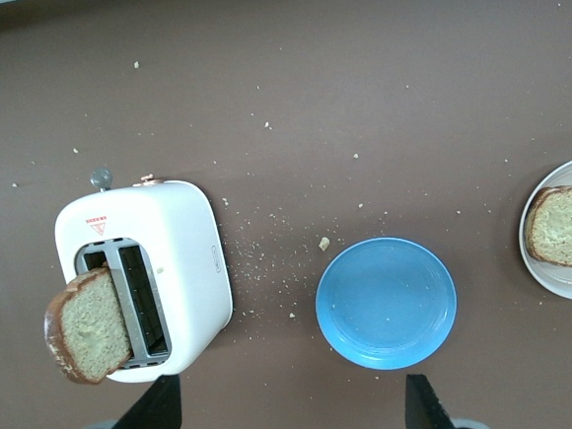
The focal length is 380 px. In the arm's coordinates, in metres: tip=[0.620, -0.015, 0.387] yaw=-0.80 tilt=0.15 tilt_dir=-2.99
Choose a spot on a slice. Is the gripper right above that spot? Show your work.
Slice: pixel (84, 322)
Going straight down, the gripper lands at: (336, 223)
Offset right in the picture ≈ -0.246 m
Offset up in the picture ≈ -0.064 m
Picture right, in the arm's axes = (cos(yaw), sin(yaw)) = (cos(-0.80), sin(-0.80)) = (0.697, -0.717)
Picture up, in the arm's axes = (-sin(yaw), cos(yaw)) = (0.717, 0.697)
Move = offset right * picture right + offset up * picture up = -0.246 * (0.697, -0.717) + (-0.064) * (0.717, 0.697) = (-0.217, 0.132) m
New position = tip + move = (0.620, -0.015) + (-0.217, 0.132) = (0.403, 0.117) m
Length of the move = sqrt((-0.217)^2 + 0.132^2) = 0.254 m
Lined up (within 0.02 m)? 0.254 >= 0.02, so no
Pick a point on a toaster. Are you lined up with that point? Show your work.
Toaster: pixel (152, 228)
Going straight down, the gripper lands at: (336, 223)
Offset right in the picture ≈ -0.188 m
Offset up in the picture ≈ 0.024 m
Picture right, in the arm's axes = (cos(yaw), sin(yaw)) = (cos(-0.80), sin(-0.80)) = (0.697, -0.717)
Picture up, in the arm's axes = (-sin(yaw), cos(yaw)) = (0.717, 0.697)
Move = offset right * picture right + offset up * picture up = -0.188 * (0.697, -0.717) + 0.024 * (0.717, 0.697) = (-0.114, 0.152) m
New position = tip + move = (0.620, -0.015) + (-0.114, 0.152) = (0.506, 0.137) m
Length of the move = sqrt((-0.114)^2 + 0.152^2) = 0.190 m
Lined up (within 0.02 m)? 0.190 >= 0.02, so no
